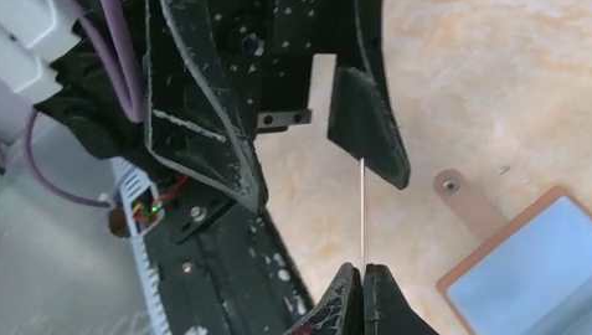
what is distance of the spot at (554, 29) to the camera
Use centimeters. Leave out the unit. 38.7
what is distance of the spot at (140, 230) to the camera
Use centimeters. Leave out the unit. 54.9
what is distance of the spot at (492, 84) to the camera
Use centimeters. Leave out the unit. 39.4
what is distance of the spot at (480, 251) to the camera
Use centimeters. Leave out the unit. 33.0
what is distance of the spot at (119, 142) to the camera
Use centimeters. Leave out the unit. 48.2
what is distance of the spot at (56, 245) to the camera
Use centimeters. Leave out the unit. 62.3
